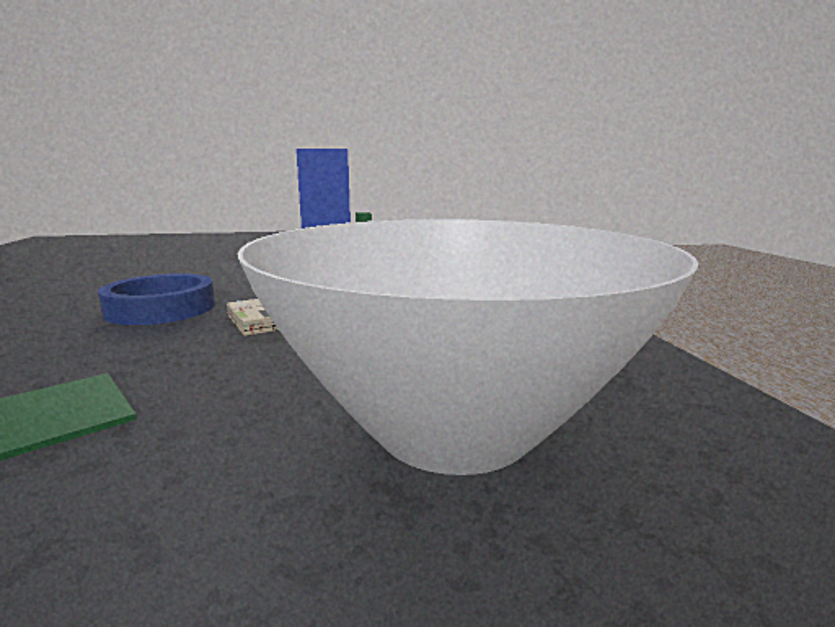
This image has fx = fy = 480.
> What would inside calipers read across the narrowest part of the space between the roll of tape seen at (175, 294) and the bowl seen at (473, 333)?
~8.1 inches.
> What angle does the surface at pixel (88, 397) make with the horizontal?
~0 deg.
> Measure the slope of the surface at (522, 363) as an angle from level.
~64 deg.
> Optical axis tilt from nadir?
~73 deg.
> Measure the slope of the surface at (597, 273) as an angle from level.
~65 deg.
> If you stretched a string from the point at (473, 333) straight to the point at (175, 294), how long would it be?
~14.3 inches.
